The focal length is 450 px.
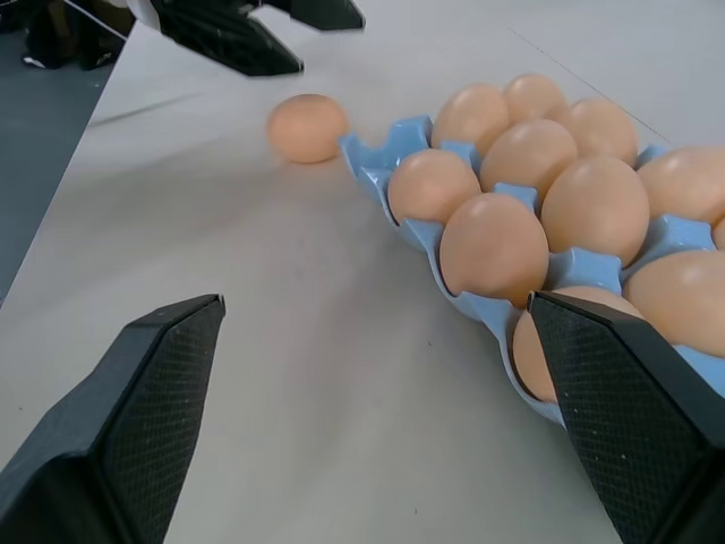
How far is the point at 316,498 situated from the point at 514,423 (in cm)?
7.4

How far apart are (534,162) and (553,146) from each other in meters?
0.012

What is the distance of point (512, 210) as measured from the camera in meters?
0.176

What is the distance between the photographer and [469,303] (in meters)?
0.158

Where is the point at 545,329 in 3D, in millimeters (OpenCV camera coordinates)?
(41, 13, 97)

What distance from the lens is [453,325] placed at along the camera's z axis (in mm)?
192

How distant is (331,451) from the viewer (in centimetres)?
15.4

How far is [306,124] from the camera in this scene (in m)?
0.266

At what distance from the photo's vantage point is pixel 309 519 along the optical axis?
0.454 feet

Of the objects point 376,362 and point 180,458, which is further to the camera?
point 376,362

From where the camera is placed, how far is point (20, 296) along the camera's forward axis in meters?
0.213

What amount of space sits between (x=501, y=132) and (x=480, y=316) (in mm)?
136

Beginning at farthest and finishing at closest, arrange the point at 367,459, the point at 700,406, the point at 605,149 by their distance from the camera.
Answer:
the point at 605,149
the point at 367,459
the point at 700,406

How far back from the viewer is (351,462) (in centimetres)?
15.1

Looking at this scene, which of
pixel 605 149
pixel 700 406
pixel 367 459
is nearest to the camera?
pixel 700 406

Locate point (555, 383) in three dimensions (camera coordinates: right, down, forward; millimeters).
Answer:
(41, 23, 92)

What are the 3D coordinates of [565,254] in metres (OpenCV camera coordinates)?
(0.082, -0.007, 0.174)

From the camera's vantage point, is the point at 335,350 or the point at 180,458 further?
the point at 335,350

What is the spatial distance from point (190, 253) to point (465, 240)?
13.9 cm

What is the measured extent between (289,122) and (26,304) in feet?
0.545

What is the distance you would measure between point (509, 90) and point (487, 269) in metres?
0.153

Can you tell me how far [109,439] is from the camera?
5.6 centimetres

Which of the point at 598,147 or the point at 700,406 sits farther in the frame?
the point at 598,147
